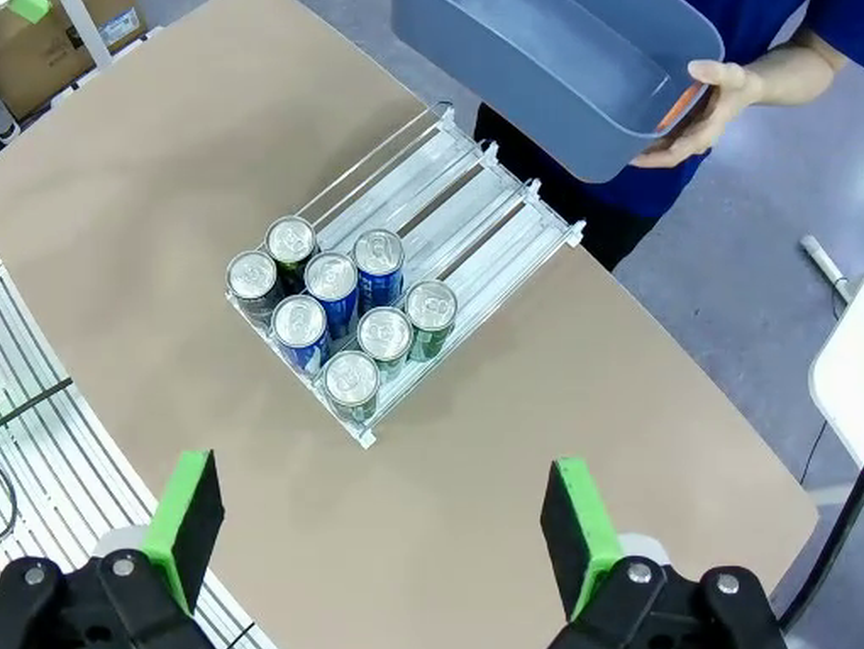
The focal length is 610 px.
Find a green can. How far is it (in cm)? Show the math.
Location: (431, 300)
Edge pixels: (410, 321), (454, 321)
Size in the image = 454 - 410 = 44 px
True size ≈ 4.2 cm
Distance from the camera = focal length × true size / size in the image = 610 × 4.2 / 44 = 58.2 cm
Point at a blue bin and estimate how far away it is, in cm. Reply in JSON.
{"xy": [578, 46], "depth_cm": 51.1}
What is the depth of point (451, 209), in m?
0.76
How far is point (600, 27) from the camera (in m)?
0.51
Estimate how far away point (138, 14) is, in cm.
184.4
